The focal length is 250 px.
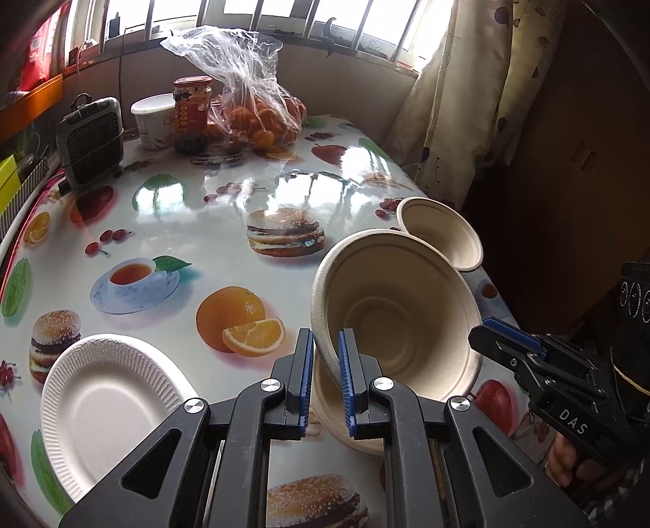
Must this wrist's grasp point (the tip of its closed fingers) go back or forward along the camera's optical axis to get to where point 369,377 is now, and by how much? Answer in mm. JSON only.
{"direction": "back", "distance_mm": 45}

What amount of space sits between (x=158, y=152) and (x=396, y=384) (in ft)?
1.594

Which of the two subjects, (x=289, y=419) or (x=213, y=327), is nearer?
(x=289, y=419)

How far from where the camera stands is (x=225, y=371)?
0.183m

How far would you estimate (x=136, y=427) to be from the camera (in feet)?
0.419

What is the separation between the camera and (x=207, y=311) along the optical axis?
0.687 ft

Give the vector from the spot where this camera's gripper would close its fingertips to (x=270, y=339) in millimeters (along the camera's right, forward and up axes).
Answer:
(-46, 80, -24)

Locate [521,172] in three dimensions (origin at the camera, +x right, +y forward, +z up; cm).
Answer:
(75.6, 67.6, 38.4)

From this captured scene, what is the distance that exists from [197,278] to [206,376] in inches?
3.89

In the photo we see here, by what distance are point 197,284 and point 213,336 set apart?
0.058m

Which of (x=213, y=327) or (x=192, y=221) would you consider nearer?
(x=213, y=327)

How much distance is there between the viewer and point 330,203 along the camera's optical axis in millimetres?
350

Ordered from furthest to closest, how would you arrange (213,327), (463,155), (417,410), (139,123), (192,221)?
(463,155) > (139,123) > (192,221) > (213,327) > (417,410)

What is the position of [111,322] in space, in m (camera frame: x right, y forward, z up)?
(-0.202, 0.170, -0.047)

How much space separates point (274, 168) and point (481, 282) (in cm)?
37.0

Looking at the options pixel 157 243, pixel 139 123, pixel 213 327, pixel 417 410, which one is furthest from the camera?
pixel 139 123

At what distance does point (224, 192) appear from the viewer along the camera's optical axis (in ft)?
1.015

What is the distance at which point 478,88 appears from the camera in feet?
1.243

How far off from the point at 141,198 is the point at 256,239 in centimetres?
18.9

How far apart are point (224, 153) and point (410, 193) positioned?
33.4 centimetres

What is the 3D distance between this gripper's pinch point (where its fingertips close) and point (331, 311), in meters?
0.028

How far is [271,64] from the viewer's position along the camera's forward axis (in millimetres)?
368

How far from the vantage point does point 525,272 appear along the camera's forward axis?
0.730 metres

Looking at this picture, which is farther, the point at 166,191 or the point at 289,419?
the point at 166,191

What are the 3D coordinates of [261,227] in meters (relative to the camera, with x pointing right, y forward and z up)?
(-0.074, 0.287, 0.054)

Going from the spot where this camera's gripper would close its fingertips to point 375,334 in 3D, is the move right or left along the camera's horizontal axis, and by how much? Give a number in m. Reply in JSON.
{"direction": "right", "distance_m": 0.039}

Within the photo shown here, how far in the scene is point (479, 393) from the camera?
0.721 feet
